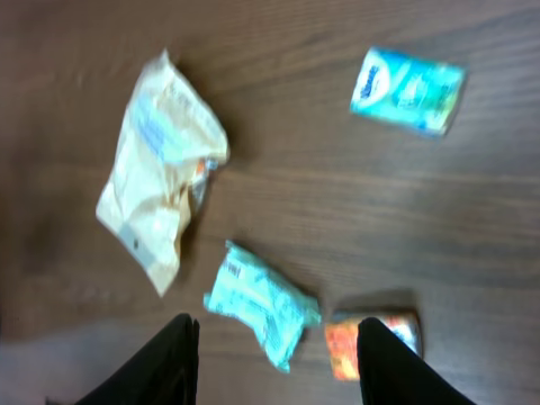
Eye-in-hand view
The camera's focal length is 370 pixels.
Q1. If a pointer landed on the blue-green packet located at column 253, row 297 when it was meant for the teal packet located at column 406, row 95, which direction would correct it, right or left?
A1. Right.

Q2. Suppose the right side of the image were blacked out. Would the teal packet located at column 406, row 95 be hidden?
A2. Yes.

